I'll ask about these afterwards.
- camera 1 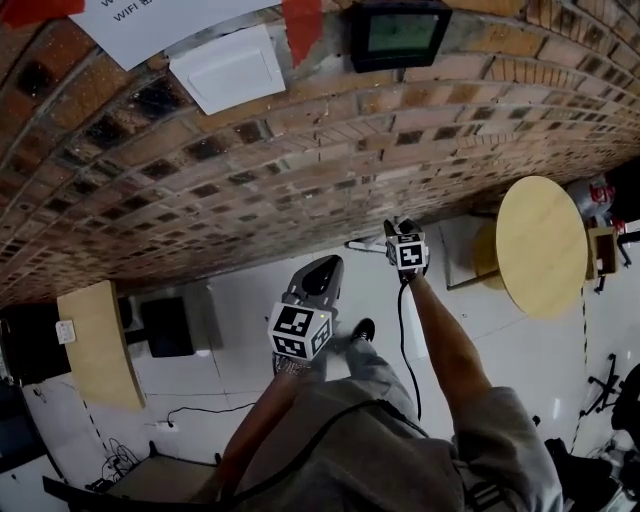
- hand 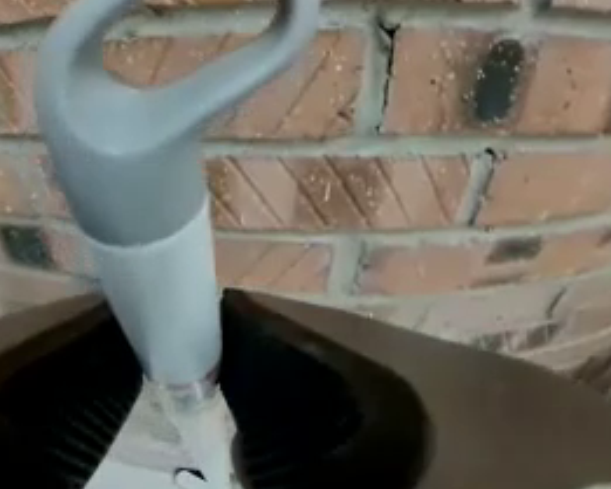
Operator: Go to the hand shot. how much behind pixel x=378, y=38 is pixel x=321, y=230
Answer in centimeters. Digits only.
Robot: 7.4
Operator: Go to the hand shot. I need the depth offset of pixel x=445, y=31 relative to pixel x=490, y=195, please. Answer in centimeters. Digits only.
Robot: -6.8
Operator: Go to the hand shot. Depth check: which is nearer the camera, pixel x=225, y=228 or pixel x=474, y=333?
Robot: pixel x=225, y=228
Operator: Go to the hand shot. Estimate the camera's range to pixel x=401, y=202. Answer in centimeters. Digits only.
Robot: 18.9
